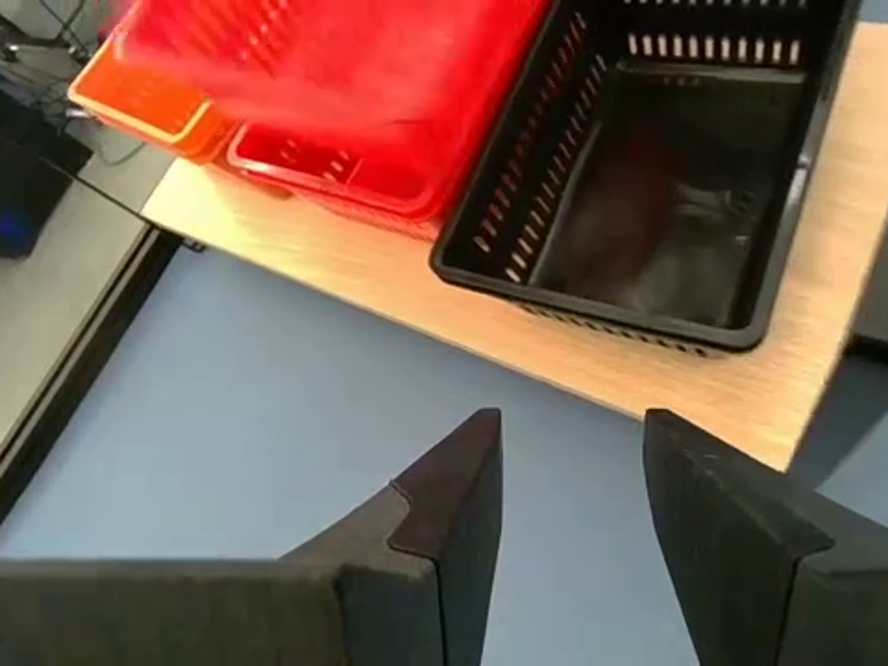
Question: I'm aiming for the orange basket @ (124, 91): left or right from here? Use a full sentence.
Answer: The orange basket @ (124, 91) lies to the gripper's left.

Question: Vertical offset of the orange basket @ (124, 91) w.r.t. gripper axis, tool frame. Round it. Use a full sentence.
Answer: In the gripper's frame, the orange basket @ (124, 91) sits relative to its pointing line, up or down, at 7 centimeters up.

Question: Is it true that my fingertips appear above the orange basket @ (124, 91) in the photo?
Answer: No.

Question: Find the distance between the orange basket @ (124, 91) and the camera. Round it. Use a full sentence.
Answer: Along the camera's viewing axis, the orange basket @ (124, 91) is 33 centimeters out.

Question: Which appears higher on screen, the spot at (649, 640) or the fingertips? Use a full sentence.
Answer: The fingertips are higher in the image.

